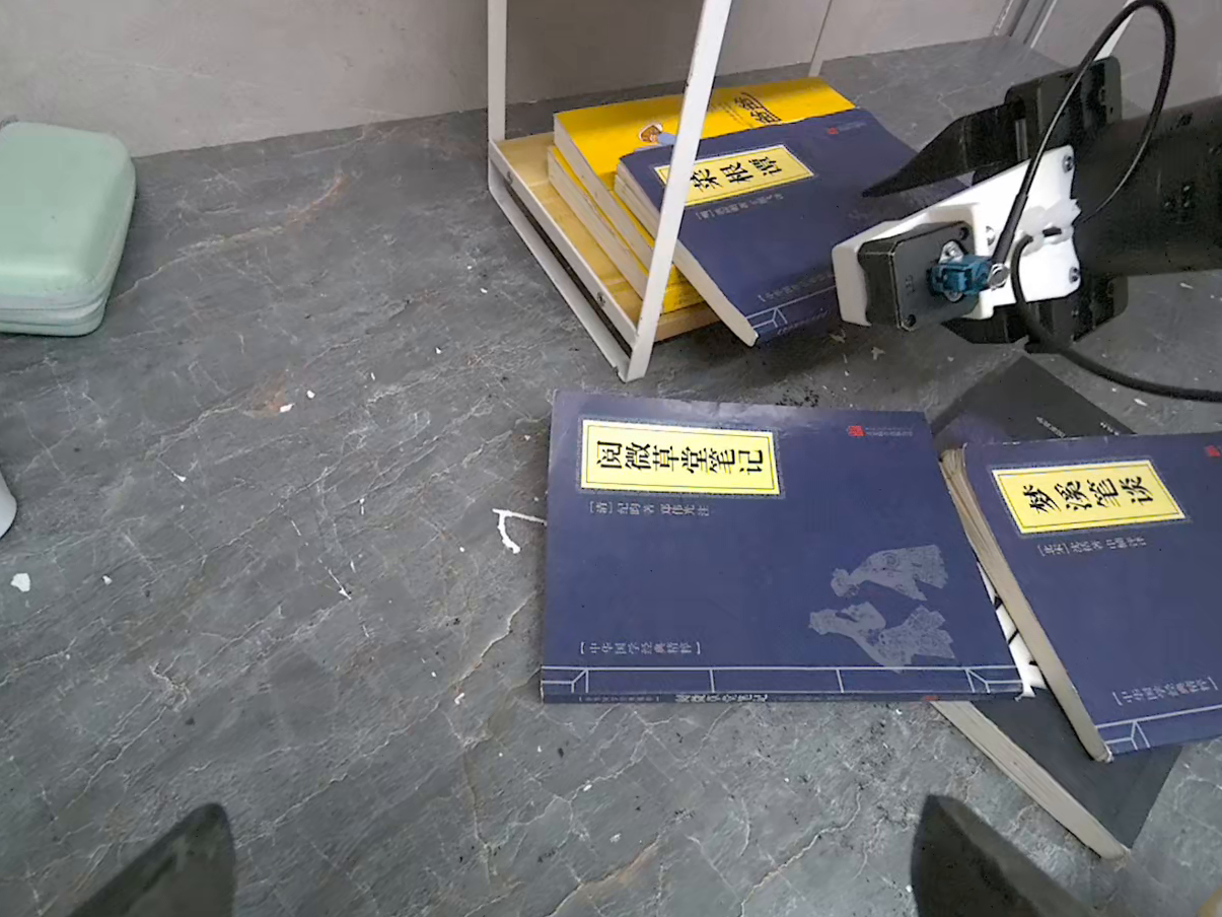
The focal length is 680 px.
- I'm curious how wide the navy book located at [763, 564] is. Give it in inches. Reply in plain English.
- Somewhere near 5.3 in.
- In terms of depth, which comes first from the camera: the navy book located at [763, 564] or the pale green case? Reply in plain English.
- Should be the navy book.
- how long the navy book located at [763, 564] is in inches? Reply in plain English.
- Probably 7.4 in.
